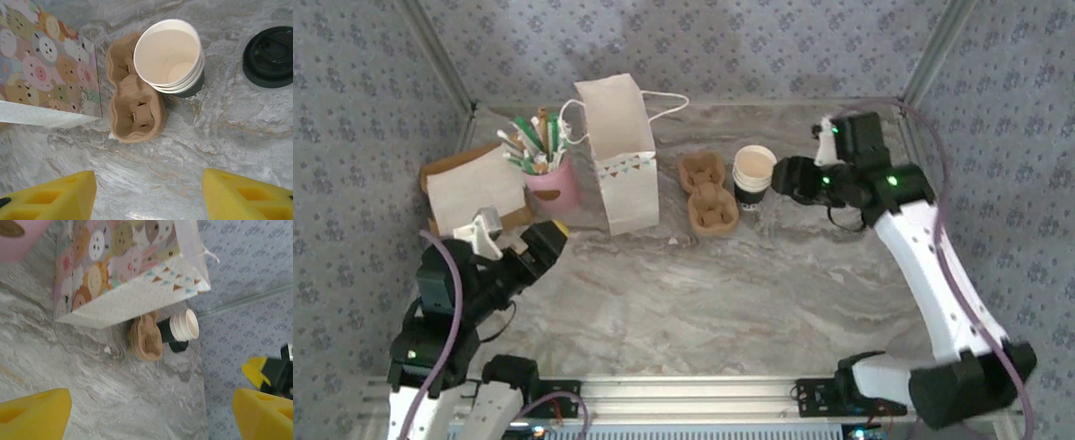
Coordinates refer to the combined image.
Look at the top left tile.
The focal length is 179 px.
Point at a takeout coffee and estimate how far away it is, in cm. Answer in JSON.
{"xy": [167, 50], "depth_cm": 27.1}
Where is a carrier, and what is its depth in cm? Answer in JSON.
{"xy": [135, 110], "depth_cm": 37.2}
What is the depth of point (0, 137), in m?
0.609
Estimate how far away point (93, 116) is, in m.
0.403
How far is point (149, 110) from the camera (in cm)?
35.4
